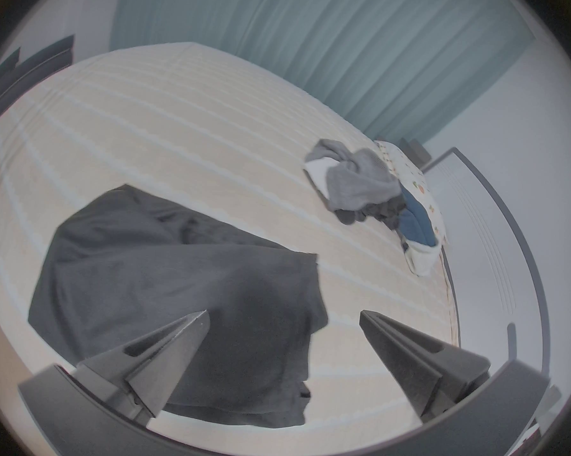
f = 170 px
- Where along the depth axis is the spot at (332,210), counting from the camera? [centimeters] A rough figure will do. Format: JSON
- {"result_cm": 32}
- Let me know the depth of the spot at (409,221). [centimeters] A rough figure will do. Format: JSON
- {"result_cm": 42}
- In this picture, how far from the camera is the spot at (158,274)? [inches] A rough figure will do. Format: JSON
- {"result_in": 5}
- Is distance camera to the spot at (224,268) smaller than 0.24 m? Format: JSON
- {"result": true}
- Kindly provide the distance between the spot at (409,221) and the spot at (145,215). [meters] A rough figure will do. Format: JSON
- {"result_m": 0.58}
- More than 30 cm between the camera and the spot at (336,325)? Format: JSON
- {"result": false}
